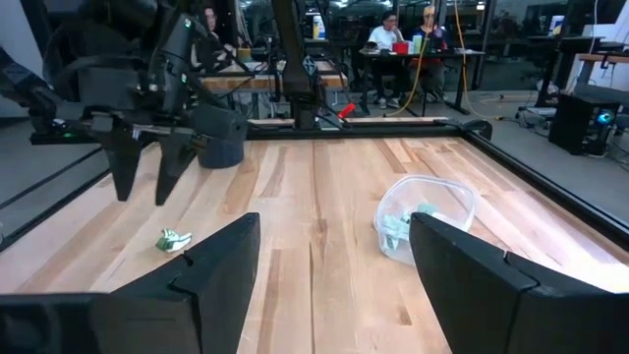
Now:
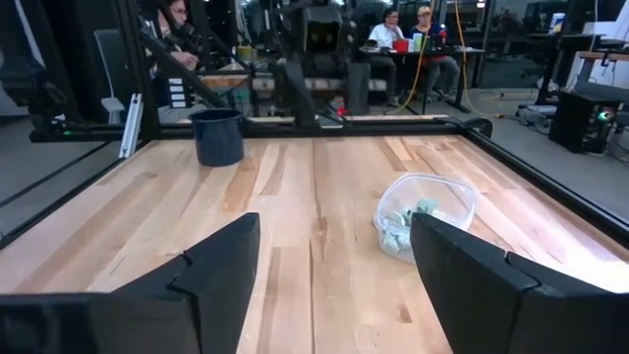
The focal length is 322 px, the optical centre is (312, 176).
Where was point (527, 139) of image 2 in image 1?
[527, 141]
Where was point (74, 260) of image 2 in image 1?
[74, 262]
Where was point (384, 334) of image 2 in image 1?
[384, 337]
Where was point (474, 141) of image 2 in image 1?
[474, 143]
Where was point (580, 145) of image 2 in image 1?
[580, 147]
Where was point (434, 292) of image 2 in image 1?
on the gripper
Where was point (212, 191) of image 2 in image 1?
[213, 193]
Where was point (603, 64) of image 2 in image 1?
[603, 66]
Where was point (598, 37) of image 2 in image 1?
[597, 40]
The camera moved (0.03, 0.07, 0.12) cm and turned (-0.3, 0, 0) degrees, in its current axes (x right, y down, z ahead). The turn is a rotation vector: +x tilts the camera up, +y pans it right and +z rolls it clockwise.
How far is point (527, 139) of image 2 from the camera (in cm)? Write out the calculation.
In image 1: (527, 141)
Lens distortion: small
Without the rotation = (527, 141) rotated by (0.3, 0, 0) degrees = (527, 139)
Parallax in x = 527 - 527 = 0 px, too small to triangulate
Estimated depth ~ 314.8 cm
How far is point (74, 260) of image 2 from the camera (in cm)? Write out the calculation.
In image 1: (74, 262)
Lens distortion: small
Without the rotation = (74, 262) rotated by (0.3, 0, 0) degrees = (74, 260)
Parallax in x = 74 - 74 = 0 px, too small to triangulate
Estimated depth ~ 35.7 cm
